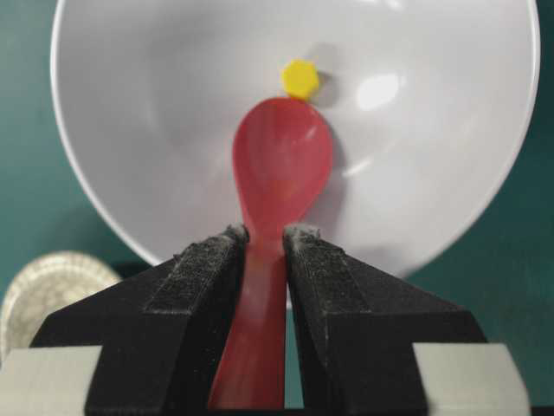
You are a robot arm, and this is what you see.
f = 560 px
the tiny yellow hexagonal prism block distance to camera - 0.21 m
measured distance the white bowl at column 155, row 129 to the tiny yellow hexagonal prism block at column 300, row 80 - 0.06 m
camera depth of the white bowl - 0.21 m
